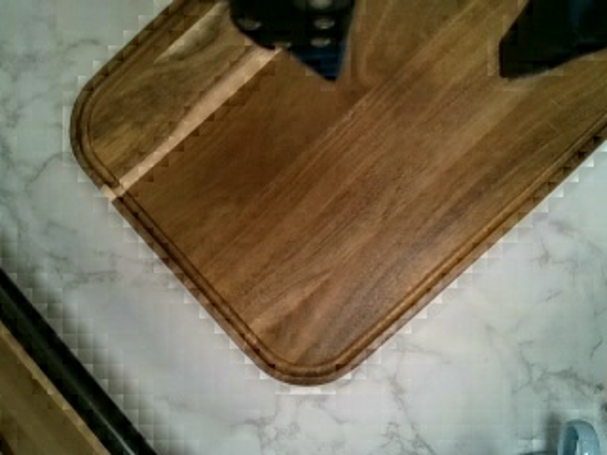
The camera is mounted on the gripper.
- dark wooden tray pixel: [351, 190]
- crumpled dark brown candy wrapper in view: No.
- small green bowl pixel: Not in view.
